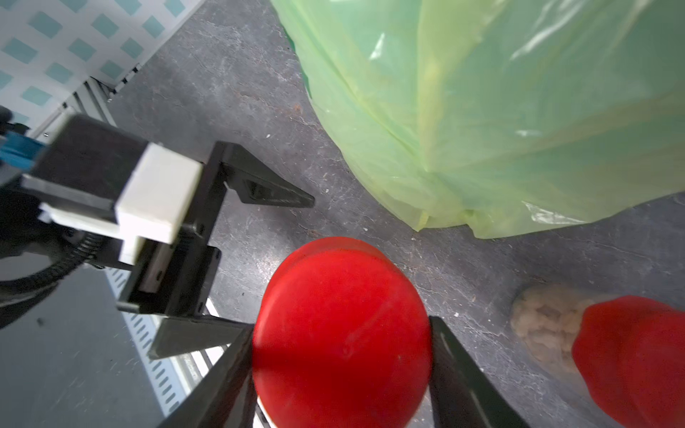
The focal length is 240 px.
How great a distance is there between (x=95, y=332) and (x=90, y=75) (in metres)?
0.461

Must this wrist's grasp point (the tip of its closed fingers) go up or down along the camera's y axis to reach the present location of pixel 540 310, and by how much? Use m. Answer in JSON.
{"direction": "down", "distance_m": 0.039}

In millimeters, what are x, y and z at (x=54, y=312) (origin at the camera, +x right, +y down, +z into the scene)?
(-454, 159, 384)

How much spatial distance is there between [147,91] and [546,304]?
65.2 centimetres

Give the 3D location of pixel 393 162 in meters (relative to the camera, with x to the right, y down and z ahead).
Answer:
(0.031, -0.023, 0.131)

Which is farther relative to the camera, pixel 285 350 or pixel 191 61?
pixel 191 61

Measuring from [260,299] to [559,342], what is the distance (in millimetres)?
315

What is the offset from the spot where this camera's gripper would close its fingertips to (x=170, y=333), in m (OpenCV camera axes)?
(-0.094, 0.015, 0.039)

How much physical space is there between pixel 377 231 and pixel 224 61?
0.377 meters

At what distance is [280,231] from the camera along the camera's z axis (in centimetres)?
33.0

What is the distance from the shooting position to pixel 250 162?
7.73 inches

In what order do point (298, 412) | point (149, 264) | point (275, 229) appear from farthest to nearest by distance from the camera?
point (275, 229) → point (149, 264) → point (298, 412)

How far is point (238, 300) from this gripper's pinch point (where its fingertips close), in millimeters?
273

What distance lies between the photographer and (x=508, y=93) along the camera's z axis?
6.3cm

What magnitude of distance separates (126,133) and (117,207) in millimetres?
29

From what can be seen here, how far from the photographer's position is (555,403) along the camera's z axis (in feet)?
0.767

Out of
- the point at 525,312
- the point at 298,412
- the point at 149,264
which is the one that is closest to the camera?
the point at 298,412

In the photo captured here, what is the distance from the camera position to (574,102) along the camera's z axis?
5.9 cm

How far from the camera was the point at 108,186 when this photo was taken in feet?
0.291

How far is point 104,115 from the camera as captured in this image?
0.454m

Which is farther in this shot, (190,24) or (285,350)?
(190,24)

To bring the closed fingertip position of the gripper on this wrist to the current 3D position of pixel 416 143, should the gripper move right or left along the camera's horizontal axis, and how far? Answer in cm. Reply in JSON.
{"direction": "right", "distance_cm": 3.4}

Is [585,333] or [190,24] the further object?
[190,24]

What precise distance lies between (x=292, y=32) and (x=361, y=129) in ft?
0.151

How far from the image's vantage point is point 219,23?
0.435 meters

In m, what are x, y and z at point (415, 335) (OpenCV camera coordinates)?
(0.026, 0.040, 0.081)

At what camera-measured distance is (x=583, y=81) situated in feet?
0.179
